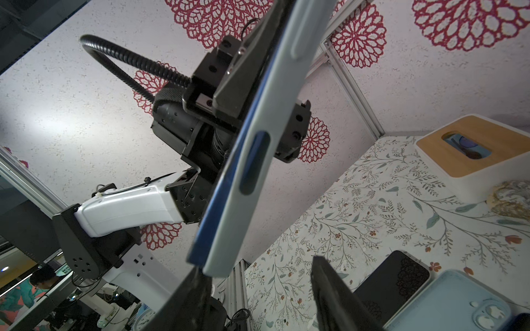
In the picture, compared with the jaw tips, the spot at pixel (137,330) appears lower.
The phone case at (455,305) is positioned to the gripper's right.
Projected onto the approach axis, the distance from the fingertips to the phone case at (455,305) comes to 9.0 cm.
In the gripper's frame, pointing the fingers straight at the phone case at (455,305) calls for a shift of 27.3 cm to the right and 20.0 cm down.
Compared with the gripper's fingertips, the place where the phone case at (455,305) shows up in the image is lower.
